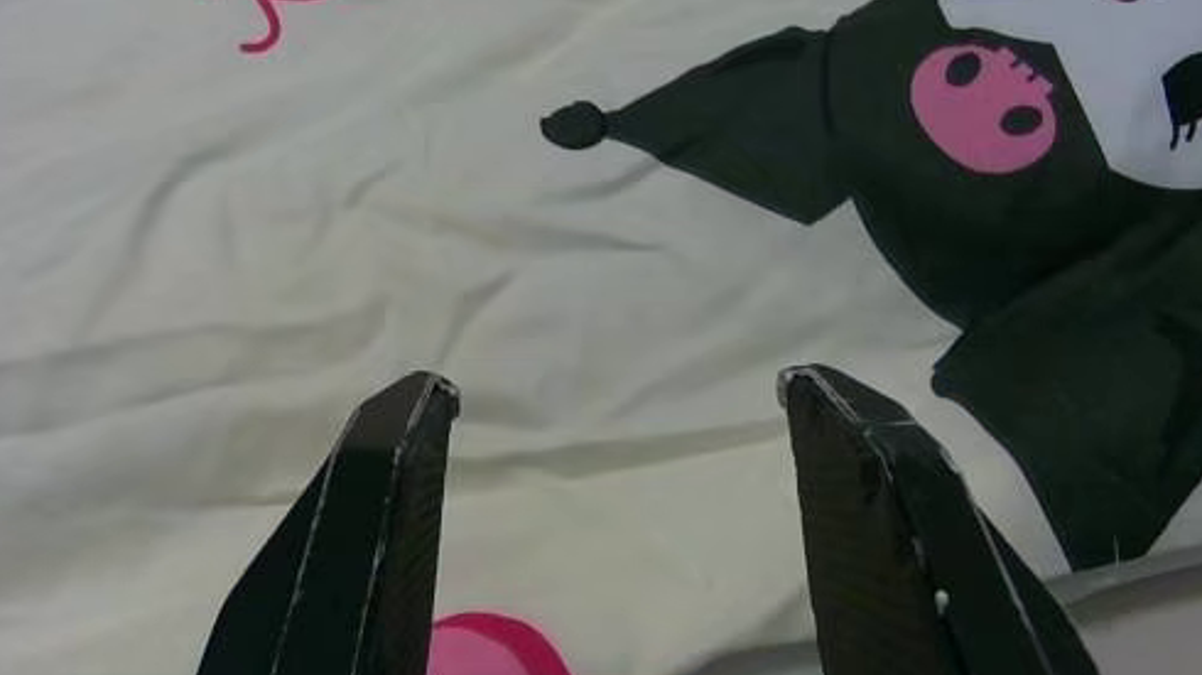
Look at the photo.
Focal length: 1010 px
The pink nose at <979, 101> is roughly 3.6 cm across.
